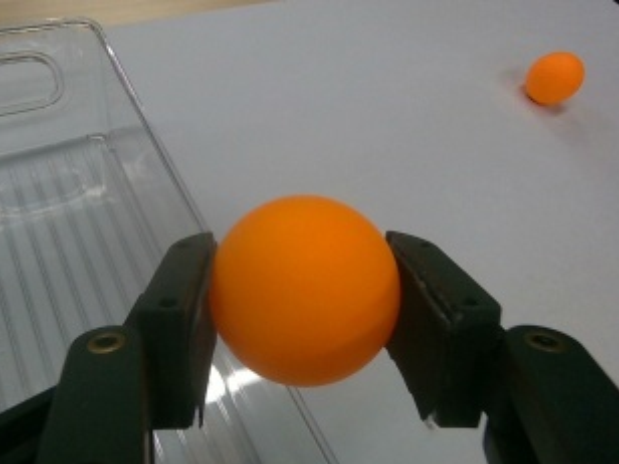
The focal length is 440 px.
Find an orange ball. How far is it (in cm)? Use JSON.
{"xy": [557, 73], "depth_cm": 34.0}
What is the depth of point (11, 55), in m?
0.20
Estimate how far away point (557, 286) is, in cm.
26.4
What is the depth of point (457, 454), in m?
0.20
